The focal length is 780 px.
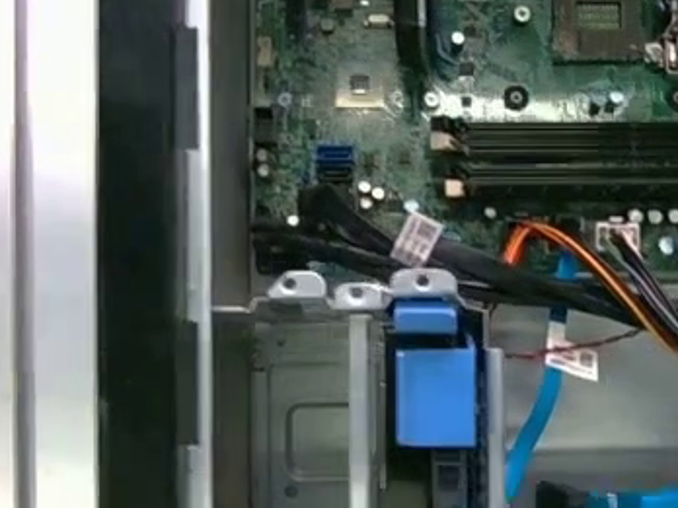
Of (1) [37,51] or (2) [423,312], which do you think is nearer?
(2) [423,312]

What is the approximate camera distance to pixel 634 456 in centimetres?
34.9

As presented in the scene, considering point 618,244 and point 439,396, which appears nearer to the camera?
point 439,396

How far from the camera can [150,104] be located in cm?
20.5

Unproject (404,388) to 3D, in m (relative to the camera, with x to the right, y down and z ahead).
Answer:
(0.018, 0.036, 0.206)

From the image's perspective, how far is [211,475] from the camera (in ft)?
0.670

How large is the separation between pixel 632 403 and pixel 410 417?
19.1cm

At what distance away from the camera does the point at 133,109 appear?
0.673 feet

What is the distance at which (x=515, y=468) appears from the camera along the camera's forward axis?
28.5cm

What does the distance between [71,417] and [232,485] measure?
105 millimetres

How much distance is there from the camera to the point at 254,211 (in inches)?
14.03

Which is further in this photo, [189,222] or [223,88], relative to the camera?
[223,88]

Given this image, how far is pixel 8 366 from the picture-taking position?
388 millimetres

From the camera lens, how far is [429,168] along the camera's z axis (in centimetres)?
35.0

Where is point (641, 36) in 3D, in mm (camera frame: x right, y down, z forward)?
(139, -101, 350)

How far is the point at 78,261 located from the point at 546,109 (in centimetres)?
23.3

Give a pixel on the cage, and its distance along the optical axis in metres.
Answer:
[316, 429], 0.364 metres
